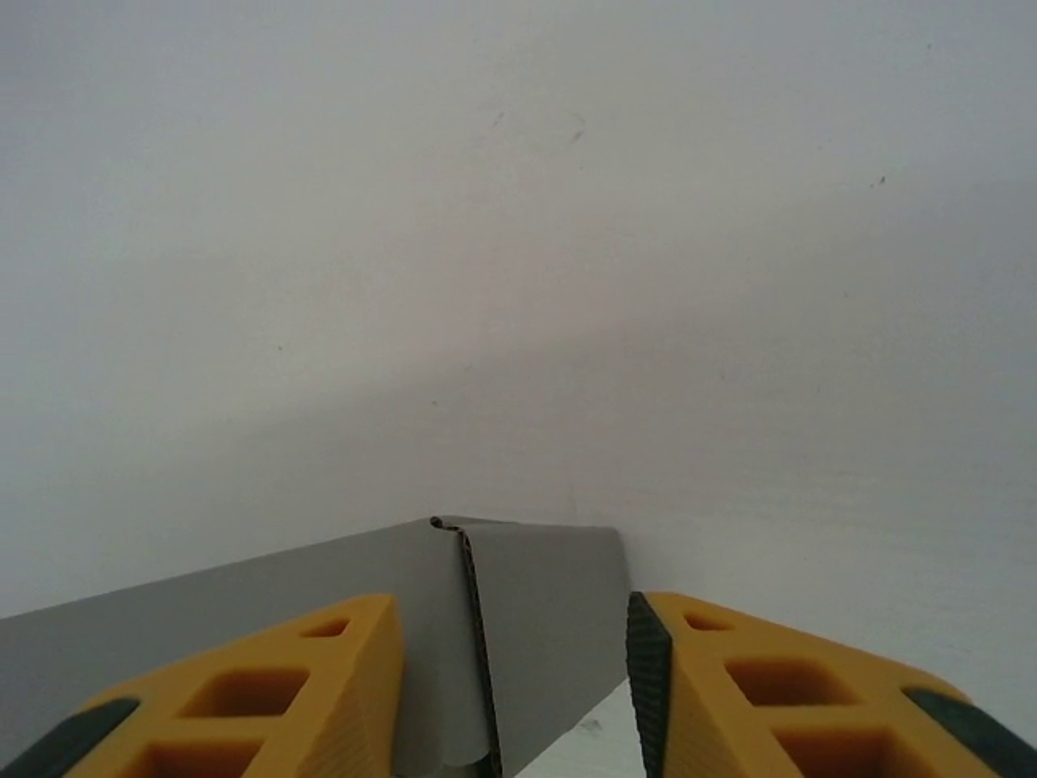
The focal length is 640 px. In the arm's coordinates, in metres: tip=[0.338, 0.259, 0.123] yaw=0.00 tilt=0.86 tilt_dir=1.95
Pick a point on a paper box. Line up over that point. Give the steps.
Paper box: pixel (541, 632)
Where the gripper would land: (668, 615)
Offset right in the image ≈ -0.012 m
Offset up in the image ≈ -0.002 m
Image right, in the arm's axes = (cos(yaw), sin(yaw)) = (cos(0.00), sin(0.00)) = (1.000, 0.000)
Image up, in the arm's axes = (-sin(yaw), cos(yaw)) = (0.000, 1.000)
Move = offset right * image right + offset up * image up = -0.012 * (1.000, 0.000) + (-0.002) * (0.000, 1.000) = (-0.012, -0.002) m
New position = tip + move = (0.338, 0.259) + (-0.012, -0.002) = (0.326, 0.257) m
Length of the move = sqrt((-0.012)^2 + (-0.002)^2) = 0.012 m
Already lined up (within 0.02 m)? 0.012 < 0.02, so yes
